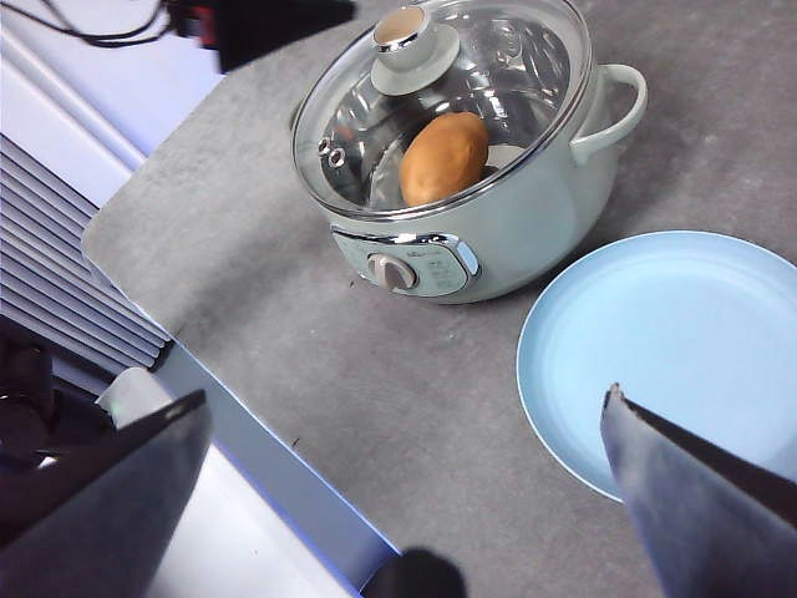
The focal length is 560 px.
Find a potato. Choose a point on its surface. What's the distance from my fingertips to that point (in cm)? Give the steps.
Where the fingertips would meet: at (408, 405), depth ≈ 13.4 cm
Potato: at (443, 161), depth ≈ 44.1 cm
Ahead = object depth − fingertip depth = 44.1 − 13.4 = 30.7 cm
Right of the fingertips ≈ 2.8 cm
Down from the fingertips ≈ -13.3 cm
Distance = √(ahead² + right² + down²) = √(30.7² + 2.8² + (-13.3)²) = 33.6 cm
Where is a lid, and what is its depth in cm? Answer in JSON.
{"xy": [504, 61], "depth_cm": 48.1}
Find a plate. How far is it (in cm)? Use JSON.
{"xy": [681, 317], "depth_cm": 40.1}
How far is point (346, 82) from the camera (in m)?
0.494
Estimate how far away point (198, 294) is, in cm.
63.4
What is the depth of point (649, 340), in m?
0.402
